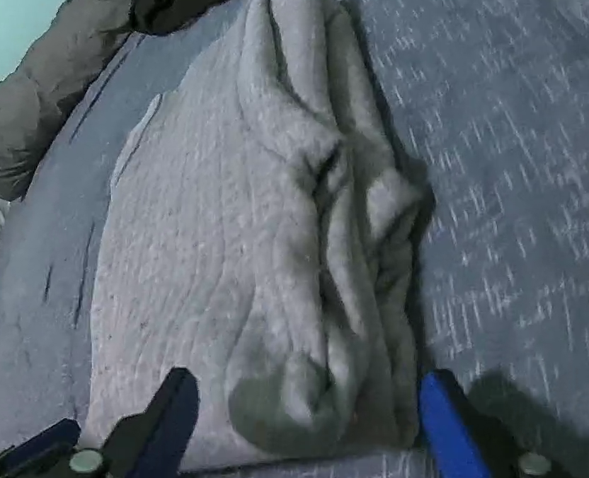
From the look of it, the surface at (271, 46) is 22.9 centimetres from the camera.
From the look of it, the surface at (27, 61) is 93.4 centimetres from the camera.
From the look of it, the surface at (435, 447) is 9.4 centimetres from the camera.
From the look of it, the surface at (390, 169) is 17.3 centimetres from the camera.
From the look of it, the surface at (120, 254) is 28.6 centimetres from the camera.
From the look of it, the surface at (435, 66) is 19.1 centimetres from the camera.
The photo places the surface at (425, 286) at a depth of 15.3 centimetres.
